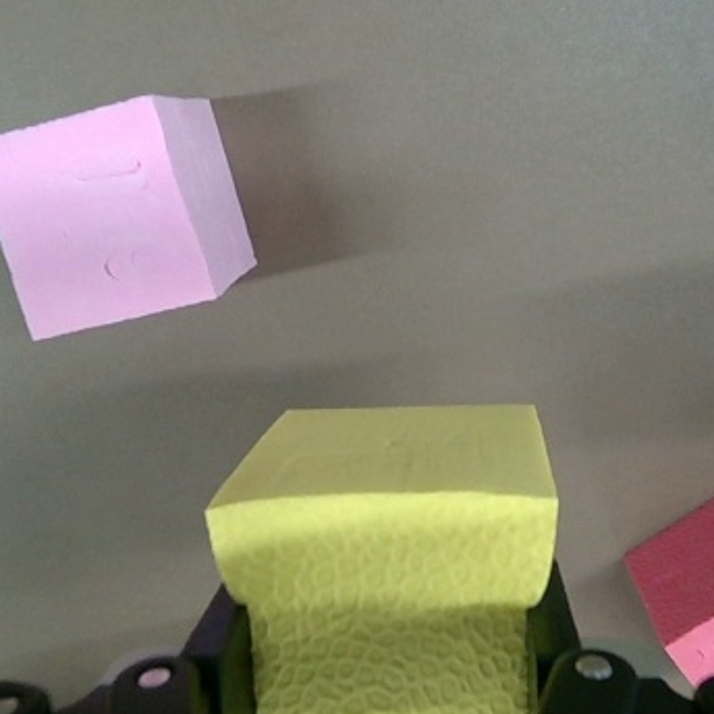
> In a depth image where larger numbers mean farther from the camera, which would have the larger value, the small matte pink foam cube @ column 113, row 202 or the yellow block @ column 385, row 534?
the small matte pink foam cube
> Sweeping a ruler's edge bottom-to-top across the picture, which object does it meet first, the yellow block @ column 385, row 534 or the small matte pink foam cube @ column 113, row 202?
the yellow block
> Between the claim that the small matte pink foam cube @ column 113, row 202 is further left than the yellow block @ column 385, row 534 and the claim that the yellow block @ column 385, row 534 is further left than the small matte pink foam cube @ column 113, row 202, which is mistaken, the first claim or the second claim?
the second claim
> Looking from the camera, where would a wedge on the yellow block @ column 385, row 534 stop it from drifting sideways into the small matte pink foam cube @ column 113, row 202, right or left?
left
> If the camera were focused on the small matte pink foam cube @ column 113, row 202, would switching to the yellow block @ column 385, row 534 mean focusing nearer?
yes
